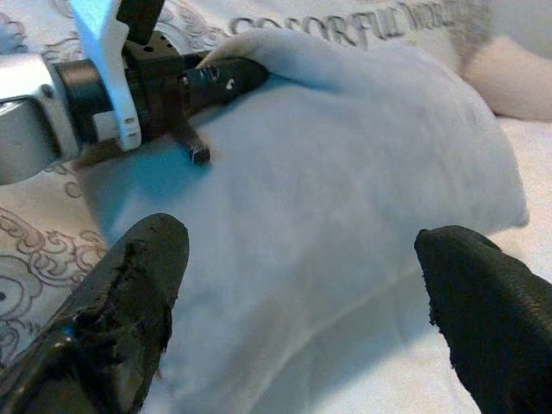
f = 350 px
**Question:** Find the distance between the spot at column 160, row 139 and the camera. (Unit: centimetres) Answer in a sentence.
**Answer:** The range from the camera to the spot at column 160, row 139 is 23.4 cm.

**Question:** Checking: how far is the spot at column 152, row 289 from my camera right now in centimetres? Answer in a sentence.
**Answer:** As far as I can tell, the spot at column 152, row 289 is 7.3 cm from the camera.

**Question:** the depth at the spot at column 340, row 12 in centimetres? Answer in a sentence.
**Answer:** As far as I can tell, the spot at column 340, row 12 is 54.9 cm from the camera.

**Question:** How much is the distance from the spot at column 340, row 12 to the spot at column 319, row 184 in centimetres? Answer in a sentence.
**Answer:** Measured in 3D, the distance from the spot at column 340, row 12 to the spot at column 319, row 184 is 42.8 cm.

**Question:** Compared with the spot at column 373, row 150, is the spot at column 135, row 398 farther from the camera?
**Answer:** No

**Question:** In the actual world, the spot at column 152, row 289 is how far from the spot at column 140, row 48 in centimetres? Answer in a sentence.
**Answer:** The 3D distance between the spot at column 152, row 289 and the spot at column 140, row 48 comes to 18.9 cm.

